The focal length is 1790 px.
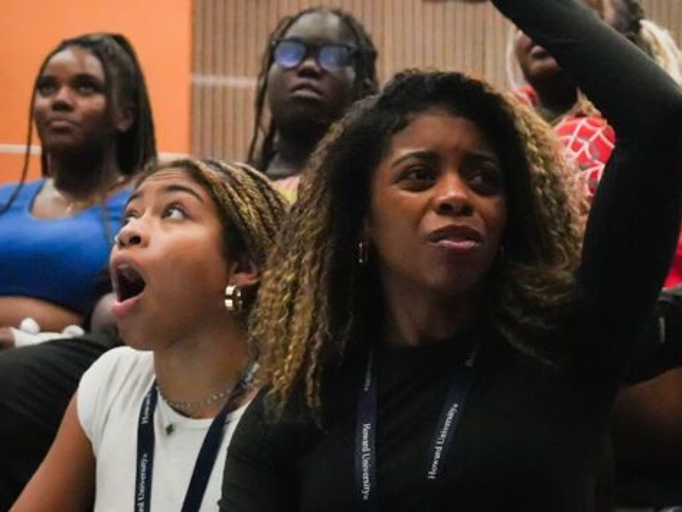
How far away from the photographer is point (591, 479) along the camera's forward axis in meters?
2.05

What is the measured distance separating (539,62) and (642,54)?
108 centimetres

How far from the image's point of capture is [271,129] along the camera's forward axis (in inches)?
150

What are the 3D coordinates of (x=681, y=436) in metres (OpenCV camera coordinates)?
(0.51, 0.27, 2.68)

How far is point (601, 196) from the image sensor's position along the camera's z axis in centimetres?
204

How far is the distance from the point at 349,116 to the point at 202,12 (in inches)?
208

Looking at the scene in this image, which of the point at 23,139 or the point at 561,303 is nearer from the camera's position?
the point at 561,303

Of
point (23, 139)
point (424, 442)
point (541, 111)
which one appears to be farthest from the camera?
point (23, 139)

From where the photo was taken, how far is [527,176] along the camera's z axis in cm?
219

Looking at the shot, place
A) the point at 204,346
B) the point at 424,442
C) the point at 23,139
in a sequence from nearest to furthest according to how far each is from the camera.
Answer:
1. the point at 424,442
2. the point at 204,346
3. the point at 23,139

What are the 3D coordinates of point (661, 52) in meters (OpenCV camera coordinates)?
(0.59, -0.38, 3.27)

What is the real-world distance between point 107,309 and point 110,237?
0.51 meters

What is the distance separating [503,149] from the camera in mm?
2204

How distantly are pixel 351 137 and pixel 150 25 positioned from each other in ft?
15.9

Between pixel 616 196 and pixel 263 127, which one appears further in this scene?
pixel 263 127

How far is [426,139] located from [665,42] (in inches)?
51.3

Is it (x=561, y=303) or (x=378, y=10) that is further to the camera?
(x=378, y=10)

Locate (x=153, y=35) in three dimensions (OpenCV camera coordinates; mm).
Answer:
(-720, -851, 7010)

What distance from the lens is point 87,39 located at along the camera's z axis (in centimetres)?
408

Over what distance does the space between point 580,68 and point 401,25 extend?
18.6ft

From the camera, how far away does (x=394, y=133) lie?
87.2 inches

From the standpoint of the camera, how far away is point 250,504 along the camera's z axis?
6.80 ft

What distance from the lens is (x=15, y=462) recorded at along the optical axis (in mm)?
2903
